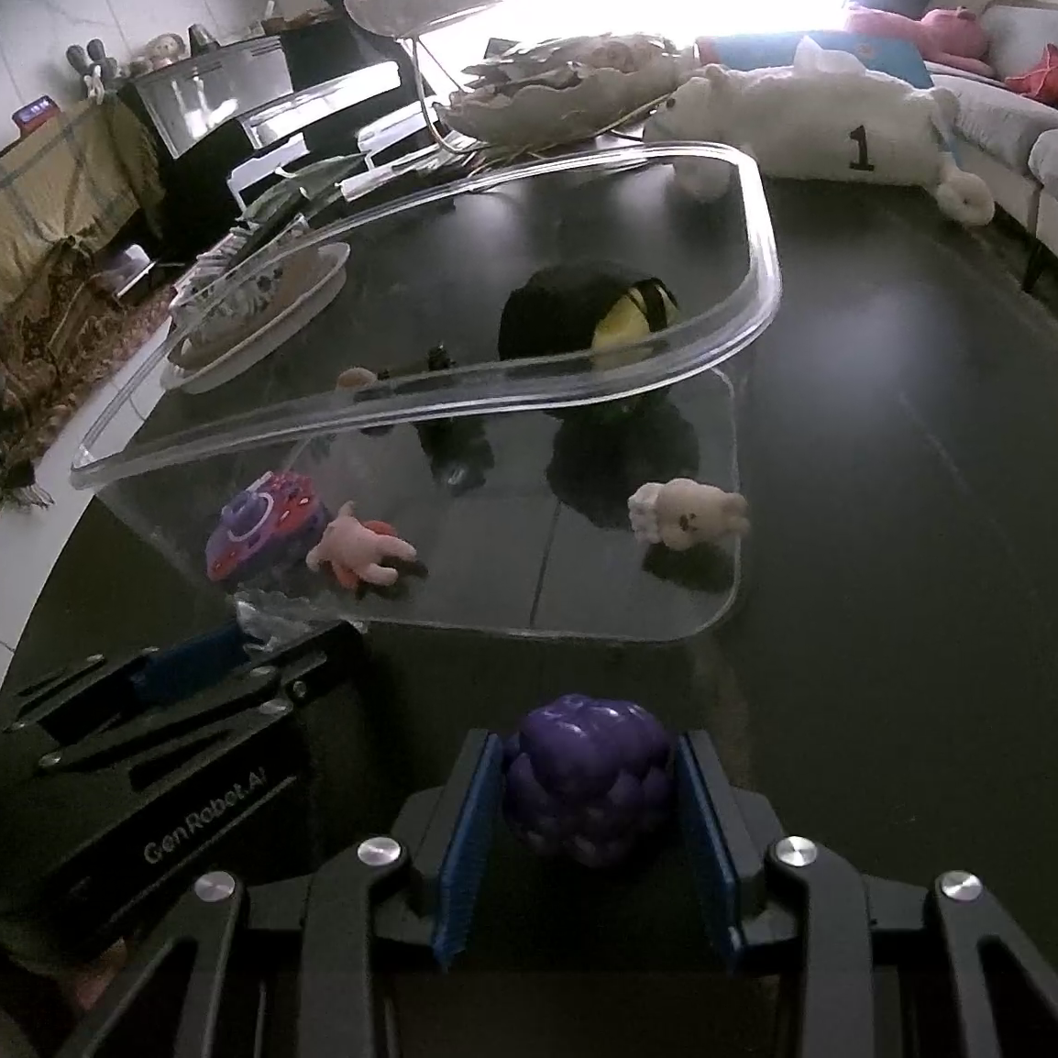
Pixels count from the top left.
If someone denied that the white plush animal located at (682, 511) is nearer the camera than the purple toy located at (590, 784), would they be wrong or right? right
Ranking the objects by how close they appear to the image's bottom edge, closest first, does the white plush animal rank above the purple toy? no
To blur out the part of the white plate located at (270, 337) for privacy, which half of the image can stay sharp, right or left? right
